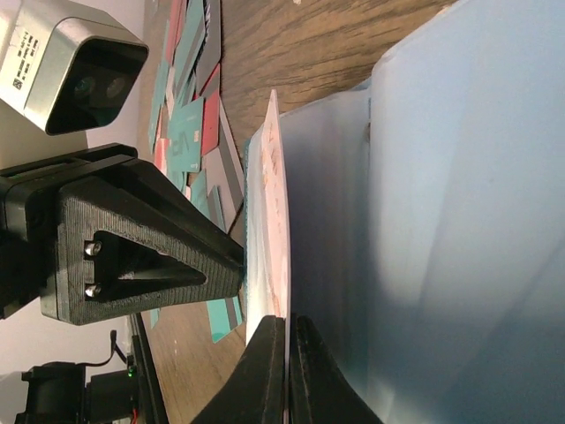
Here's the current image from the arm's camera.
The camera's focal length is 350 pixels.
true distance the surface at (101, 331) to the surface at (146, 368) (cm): 37.0
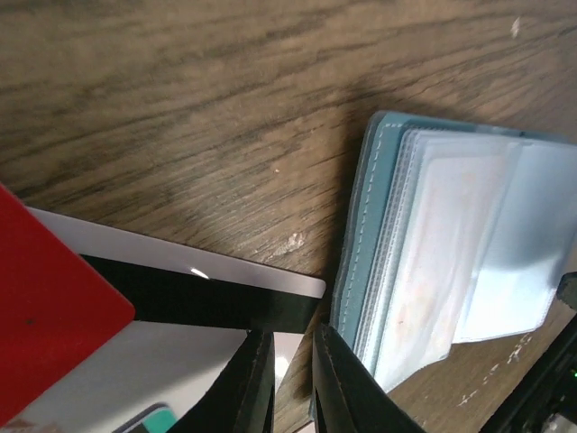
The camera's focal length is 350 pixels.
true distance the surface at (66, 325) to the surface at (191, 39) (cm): 6.0
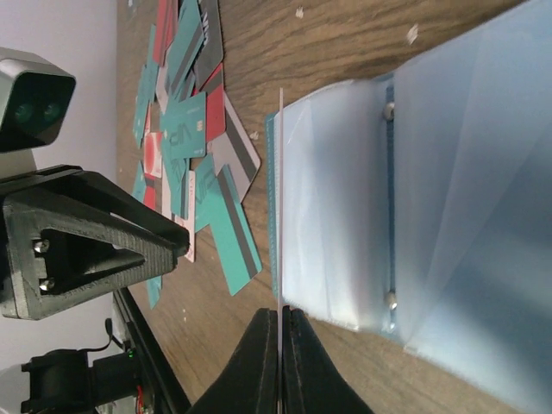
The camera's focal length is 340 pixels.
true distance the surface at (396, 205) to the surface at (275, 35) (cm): 13.3
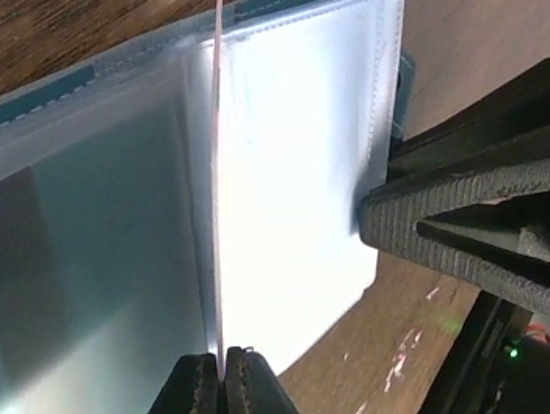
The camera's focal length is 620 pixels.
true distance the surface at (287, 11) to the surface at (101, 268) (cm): 6.5
